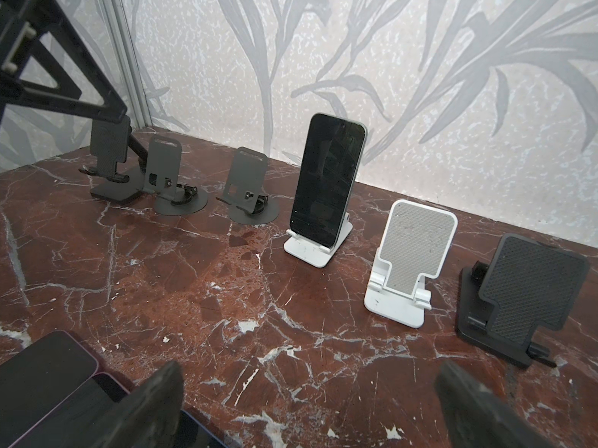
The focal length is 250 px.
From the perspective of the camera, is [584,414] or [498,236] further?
[498,236]

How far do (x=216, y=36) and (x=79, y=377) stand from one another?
60.1cm

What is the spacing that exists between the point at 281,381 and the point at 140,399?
0.587ft

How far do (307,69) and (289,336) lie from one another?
1.550 feet

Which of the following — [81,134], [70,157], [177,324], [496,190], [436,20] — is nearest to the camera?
[177,324]

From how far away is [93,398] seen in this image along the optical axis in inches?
8.15

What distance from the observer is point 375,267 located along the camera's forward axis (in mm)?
291

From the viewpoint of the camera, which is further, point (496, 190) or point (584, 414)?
point (496, 190)

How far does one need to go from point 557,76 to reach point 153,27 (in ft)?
2.60

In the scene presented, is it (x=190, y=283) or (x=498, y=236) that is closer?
(x=190, y=283)

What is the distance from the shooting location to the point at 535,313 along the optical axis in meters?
0.23

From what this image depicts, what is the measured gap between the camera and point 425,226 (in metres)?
0.26

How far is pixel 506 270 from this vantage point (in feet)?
0.79

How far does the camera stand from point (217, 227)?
0.39 meters

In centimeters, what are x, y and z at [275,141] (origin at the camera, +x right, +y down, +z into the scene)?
(-5.6, -18.5, 62.1)

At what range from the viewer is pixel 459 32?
394mm

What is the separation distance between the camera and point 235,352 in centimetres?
24.8

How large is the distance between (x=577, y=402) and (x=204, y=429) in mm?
333

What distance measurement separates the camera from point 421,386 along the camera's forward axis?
0.23 meters

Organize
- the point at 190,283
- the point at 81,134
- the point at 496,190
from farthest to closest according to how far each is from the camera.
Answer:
the point at 81,134
the point at 496,190
the point at 190,283

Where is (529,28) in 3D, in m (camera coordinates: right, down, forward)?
(0.334, -0.264, 0.361)

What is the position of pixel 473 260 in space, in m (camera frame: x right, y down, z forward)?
(0.261, 0.050, 0.371)

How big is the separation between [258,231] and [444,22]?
42.2 centimetres
